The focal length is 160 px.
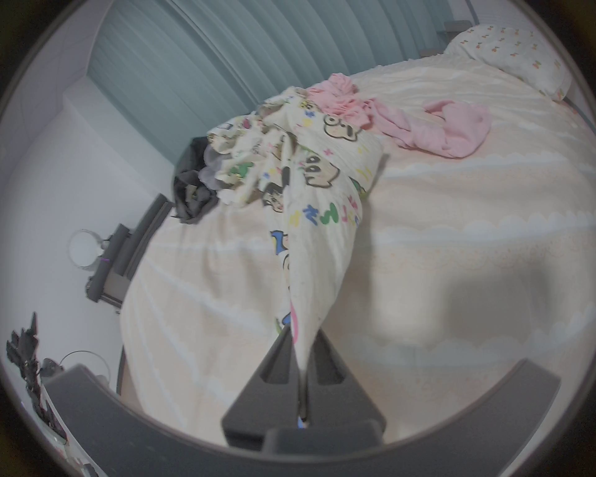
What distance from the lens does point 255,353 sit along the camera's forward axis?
108 mm

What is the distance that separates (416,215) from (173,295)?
35.6 cm

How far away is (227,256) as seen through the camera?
7.75 inches

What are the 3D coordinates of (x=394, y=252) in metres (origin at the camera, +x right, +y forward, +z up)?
(0.065, 0.098, -0.009)

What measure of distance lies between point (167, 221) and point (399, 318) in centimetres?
91.5

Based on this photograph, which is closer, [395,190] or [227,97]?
[395,190]

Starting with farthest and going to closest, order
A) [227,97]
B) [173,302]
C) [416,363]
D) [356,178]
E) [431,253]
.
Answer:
[227,97] > [173,302] > [356,178] > [431,253] > [416,363]

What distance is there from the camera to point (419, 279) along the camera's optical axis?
0.267 ft

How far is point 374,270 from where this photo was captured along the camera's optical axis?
100 millimetres

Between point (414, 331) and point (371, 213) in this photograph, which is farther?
point (371, 213)

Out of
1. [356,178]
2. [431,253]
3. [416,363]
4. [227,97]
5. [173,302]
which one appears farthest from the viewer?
[227,97]

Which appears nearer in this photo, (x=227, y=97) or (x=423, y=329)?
(x=423, y=329)

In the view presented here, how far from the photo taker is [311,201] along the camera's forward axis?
81 mm

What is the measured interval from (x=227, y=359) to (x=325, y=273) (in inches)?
4.97

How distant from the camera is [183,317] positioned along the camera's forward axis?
0.18m

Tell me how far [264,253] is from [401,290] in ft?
0.41

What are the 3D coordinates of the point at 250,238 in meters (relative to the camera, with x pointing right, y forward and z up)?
(-0.057, 0.189, 0.000)

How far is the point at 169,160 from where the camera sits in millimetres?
1773

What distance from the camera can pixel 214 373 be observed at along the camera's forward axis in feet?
0.37

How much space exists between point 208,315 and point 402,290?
0.19 m

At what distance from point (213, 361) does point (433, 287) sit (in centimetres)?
19.2

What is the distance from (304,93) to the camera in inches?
10.42

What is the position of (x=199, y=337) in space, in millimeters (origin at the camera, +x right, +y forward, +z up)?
(-110, 146, -112)
